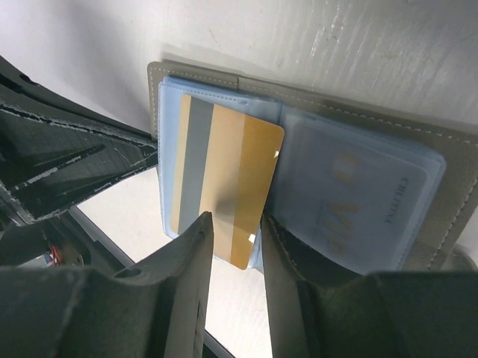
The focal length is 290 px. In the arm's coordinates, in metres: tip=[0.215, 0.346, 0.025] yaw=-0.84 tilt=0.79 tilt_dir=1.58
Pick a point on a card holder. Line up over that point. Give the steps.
Card holder: pixel (453, 204)
Spot straight below the gripper: (238, 216)
Offset right in the image ≈ 0.085 m
Offset up in the image ≈ 0.026 m
Image right, in the arm's axes = (cos(yaw), sin(yaw)) = (cos(-0.84), sin(-0.84)) = (0.667, -0.745)
Image up, in the arm's axes = (-sin(yaw), cos(yaw)) = (0.745, 0.667)
Move = offset right · image right + offset up · image up = 0.085 · (0.667, -0.745) + 0.026 · (0.745, 0.667) = (0.076, -0.046) m
New position = tip + move = (0.215, 0.346) + (0.076, -0.046) = (0.291, 0.300) m
Length of the move = √(0.076² + (-0.046)²) = 0.089 m
Lined up before the move (within 0.02 m)? 0.089 ≥ 0.02, so no
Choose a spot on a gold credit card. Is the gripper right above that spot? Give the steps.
Gold credit card: pixel (228, 148)
Spot straight below the gripper: (238, 216)
Offset right in the image ≈ -0.007 m
Offset up in the image ≈ 0.034 m
Image right, in the arm's axes = (cos(yaw), sin(yaw)) = (cos(-0.84), sin(-0.84)) = (0.667, -0.745)
Image up, in the arm's axes = (-sin(yaw), cos(yaw)) = (0.745, 0.667)
Move = offset right · image right + offset up · image up = -0.007 · (0.667, -0.745) + 0.034 · (0.745, 0.667) = (0.021, 0.028) m
New position = tip + move = (0.215, 0.346) + (0.021, 0.028) = (0.236, 0.374) m
Length of the move = √(0.021² + 0.028²) = 0.035 m
Lined up (within 0.02 m)? 0.035 ≥ 0.02, so no
